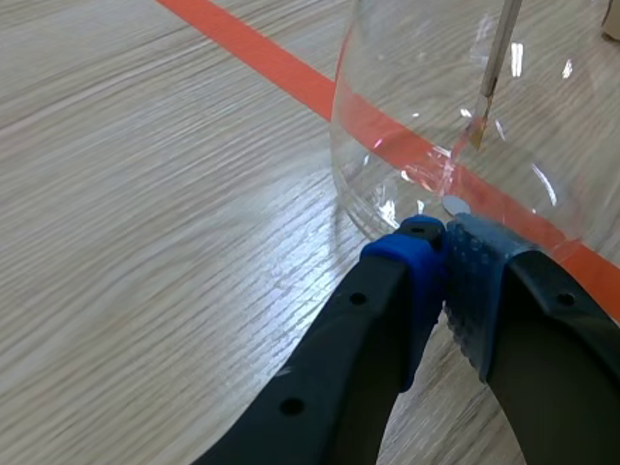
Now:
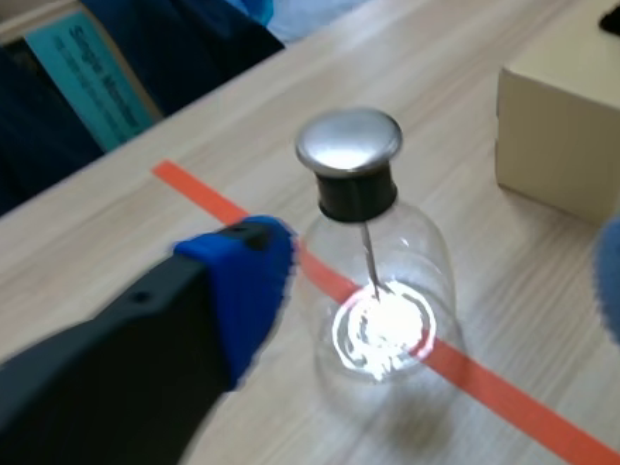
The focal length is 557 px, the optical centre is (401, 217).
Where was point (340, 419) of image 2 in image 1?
hidden
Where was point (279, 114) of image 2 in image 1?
out of view
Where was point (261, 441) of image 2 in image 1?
[225, 370]
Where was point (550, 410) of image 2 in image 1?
out of view
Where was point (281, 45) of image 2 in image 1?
out of view
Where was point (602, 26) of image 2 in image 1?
out of view
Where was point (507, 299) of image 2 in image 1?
out of view
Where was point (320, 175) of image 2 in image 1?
out of view
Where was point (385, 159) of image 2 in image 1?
out of view
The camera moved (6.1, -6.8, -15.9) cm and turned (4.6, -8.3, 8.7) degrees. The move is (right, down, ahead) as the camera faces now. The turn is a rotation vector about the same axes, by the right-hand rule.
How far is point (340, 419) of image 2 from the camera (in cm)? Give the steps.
Match in image 1: hidden, so can't triangulate
Depth by eye ≈ 32.1 cm
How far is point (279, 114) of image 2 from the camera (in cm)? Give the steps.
Match in image 1: out of view, so can't triangulate
Depth by eye ≈ 55.5 cm
